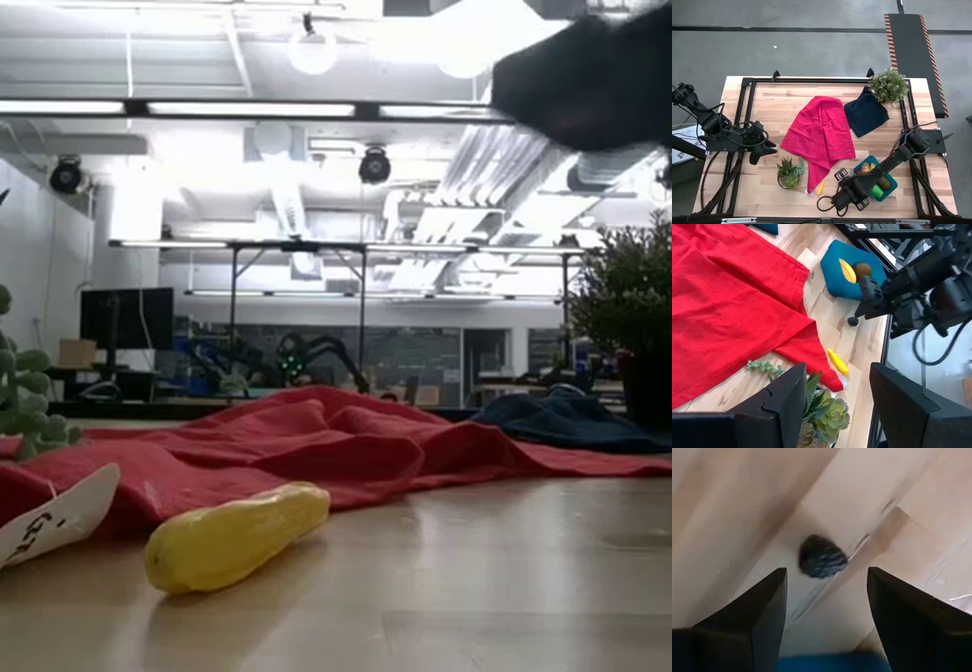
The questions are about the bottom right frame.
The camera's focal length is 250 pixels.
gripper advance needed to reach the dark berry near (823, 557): 2 centimetres
